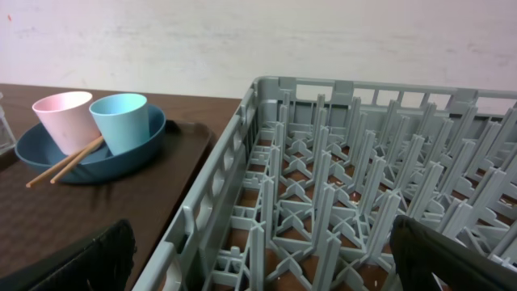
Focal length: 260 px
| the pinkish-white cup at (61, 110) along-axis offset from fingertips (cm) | 26.9 |
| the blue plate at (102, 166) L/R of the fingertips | left |
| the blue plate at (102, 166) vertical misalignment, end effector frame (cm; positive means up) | -9.4 |
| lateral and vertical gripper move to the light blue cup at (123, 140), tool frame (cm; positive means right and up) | -19.2, -7.9 |
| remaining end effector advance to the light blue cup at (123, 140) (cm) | 26.9 |
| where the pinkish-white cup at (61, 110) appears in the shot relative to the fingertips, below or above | above |
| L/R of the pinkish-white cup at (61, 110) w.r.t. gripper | left |
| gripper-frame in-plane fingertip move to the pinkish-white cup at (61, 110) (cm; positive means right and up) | -26.8, -3.4 |
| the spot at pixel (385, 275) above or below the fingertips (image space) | below |
